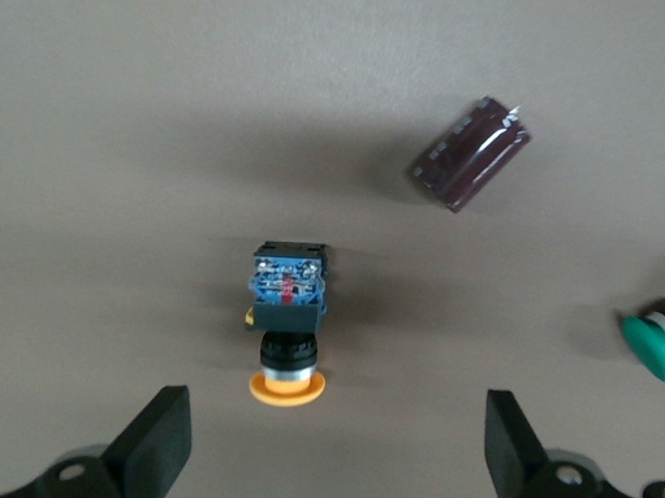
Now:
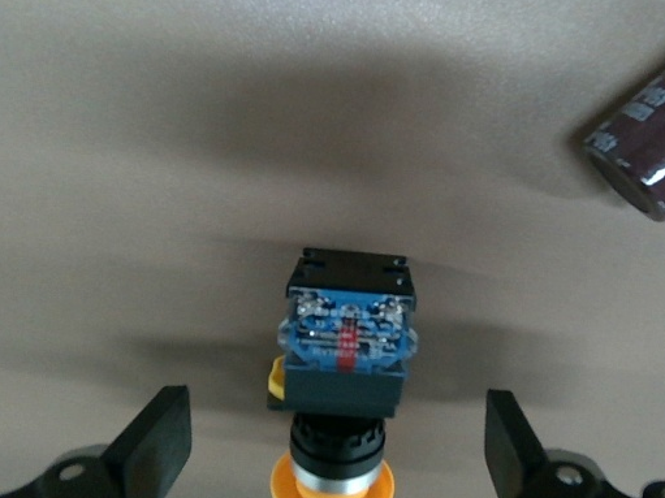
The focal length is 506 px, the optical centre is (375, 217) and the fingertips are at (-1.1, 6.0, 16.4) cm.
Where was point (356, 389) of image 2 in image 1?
[294, 315]
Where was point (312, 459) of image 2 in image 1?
[271, 360]
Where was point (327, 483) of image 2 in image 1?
[280, 373]
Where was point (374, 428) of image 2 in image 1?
[308, 341]
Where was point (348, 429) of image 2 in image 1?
[291, 341]
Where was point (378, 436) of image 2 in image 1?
[311, 346]
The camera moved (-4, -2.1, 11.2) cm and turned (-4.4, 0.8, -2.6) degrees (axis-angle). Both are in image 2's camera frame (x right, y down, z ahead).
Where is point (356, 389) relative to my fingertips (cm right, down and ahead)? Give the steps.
Match in image 1: (294, 315)
Lens distortion: small
Without the rotation = (294, 315) rotated by (4.4, -0.8, 2.6) degrees = (284, 272)
Disparity in y = 272 - 389 = -117 px
Pixels from centre = 272 - 217 = 55 px
Depth = (focal length * move down - pixels from centre * move ahead) / disparity = (506 * (-2.1) - 55 * 11.2) / (-117) = (-1062.6 - 616) / (-117) = -1678.6 / (-117) = 14.3 cm
Right of the camera = (x - centre x) * depth / focal length = (356 - 375) * 14.3 / 506 = -0.5 cm
Down from the camera = (y - centre y) * depth / focal length = (389 - 217) * 14.3 / 506 = 4.9 cm
From the fingertips = (right, down, depth) - fingertips = (-0.5, 4.9, 14.3) - (-1.1, 6.0, 16.4) = (0.6, -1.1, -2.1) cm
If I closed now, would that point be between the fingertips? maybe
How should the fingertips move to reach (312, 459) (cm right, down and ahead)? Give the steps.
Match in image 1: (271, 360)
Lens distortion: small
Without the rotation = (271, 360) rotated by (4.4, -0.8, 2.6) degrees = (260, 314)
Disparity in y = 314 - 459 = -145 px
Pixels from centre = 314 - 217 = 97 px
Depth = (focal length * move down - pixels from centre * move ahead) / disparity = (506 * (-2.1) - 97 * 11.2) / (-145) = (-1062.6 - 1086.4) / (-145) = -2149 / (-145) = 14.8 cm
Right of the camera = (x - centre x) * depth / focal length = (312 - 375) * 14.8 / 506 = -1.8 cm
Down from the camera = (y - centre y) * depth / focal length = (459 - 217) * 14.8 / 506 = 7.1 cm
From the fingertips = (right, down, depth) - fingertips = (-1.8, 7.1, 14.8) - (-1.1, 6.0, 16.4) = (-0.7, 1.1, -1.6) cm
If I closed now, would that point be between the fingertips? yes
